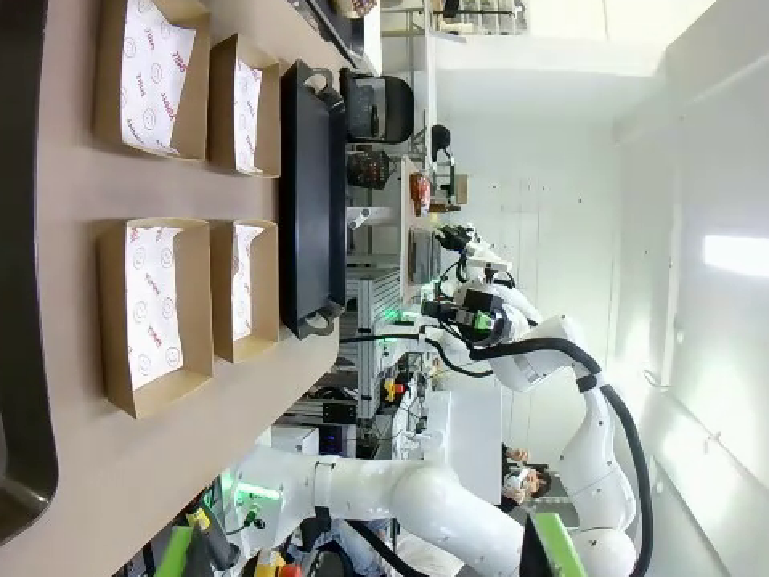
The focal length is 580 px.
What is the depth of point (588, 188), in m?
4.29
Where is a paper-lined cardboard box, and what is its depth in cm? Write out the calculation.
Position in the image: (164, 389)
Edge pixels: (152, 219), (158, 410)
Size in the image = sqrt((158 - 152)**2 + (410 - 219)**2) = 191 px
Real size ~ 15.2 cm
Distance = focal length * real size / size in the image = 580 * 15.2 / 191 = 46.2 cm
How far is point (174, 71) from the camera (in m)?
0.46
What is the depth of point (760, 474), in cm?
240.4
